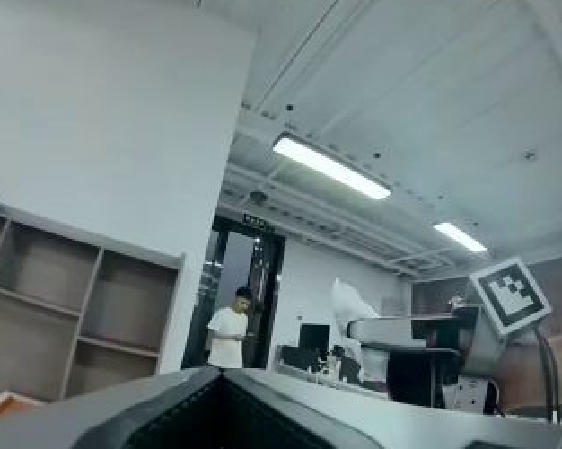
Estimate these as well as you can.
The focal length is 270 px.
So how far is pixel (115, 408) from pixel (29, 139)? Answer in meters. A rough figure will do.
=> Approximately 1.19 meters
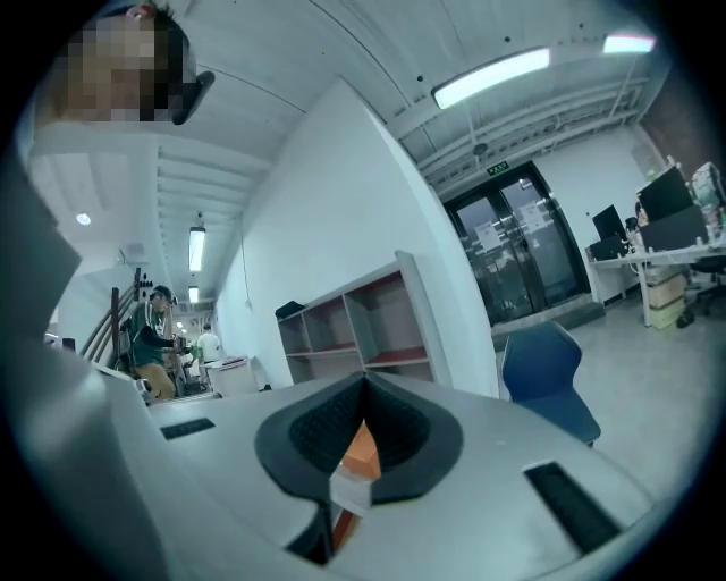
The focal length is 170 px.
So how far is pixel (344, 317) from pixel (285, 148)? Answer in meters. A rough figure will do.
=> Approximately 1.61 meters
